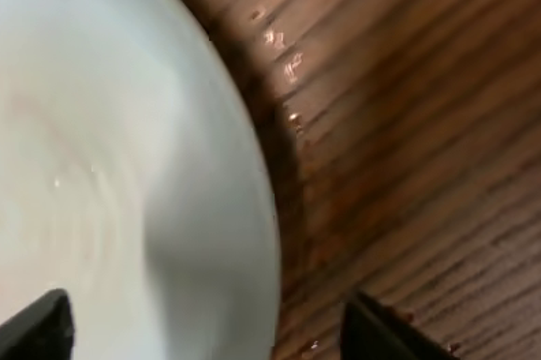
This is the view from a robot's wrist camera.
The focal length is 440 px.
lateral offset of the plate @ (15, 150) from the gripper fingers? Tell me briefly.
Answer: 5.5 centimetres to the left, approximately.
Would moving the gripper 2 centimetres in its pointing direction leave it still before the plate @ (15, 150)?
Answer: yes
